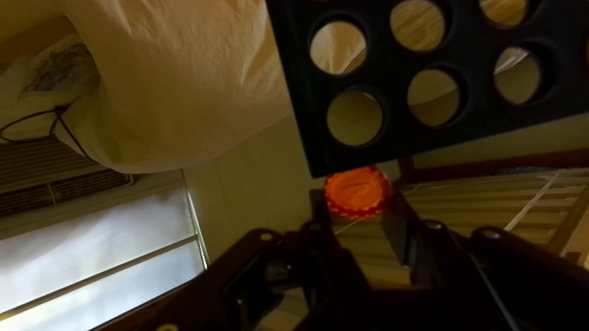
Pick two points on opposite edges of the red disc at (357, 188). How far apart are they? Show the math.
Physical size ≈ 2.3 cm
Endpoints: (353, 169), (365, 219)
Apparent size = √((365 - 353)² + (219 - 169)²) = 51 px
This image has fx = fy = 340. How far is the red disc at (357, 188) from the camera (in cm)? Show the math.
Distance from the camera = focal length × physical size / apparent size = 340 × 2.3 / 51 = 15.3 cm
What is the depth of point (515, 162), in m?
1.569
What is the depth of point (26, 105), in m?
0.652
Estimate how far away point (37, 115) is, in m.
0.715
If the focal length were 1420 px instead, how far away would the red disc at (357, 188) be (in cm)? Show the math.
Distance from the camera = focal length × physical size / apparent size = 1420 × 2.3 / 51 = 64.0 cm
